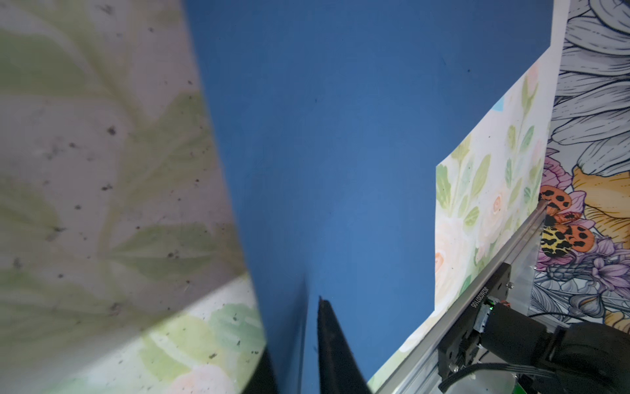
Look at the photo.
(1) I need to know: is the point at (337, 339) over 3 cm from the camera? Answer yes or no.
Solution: Yes
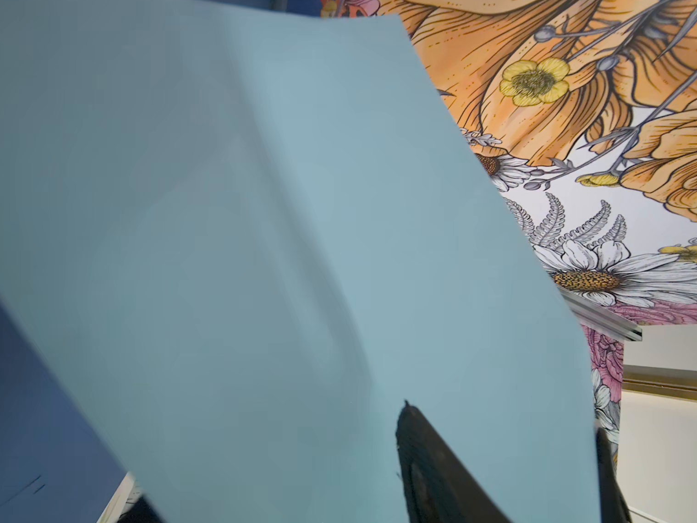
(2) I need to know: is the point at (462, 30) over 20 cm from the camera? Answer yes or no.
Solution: Yes
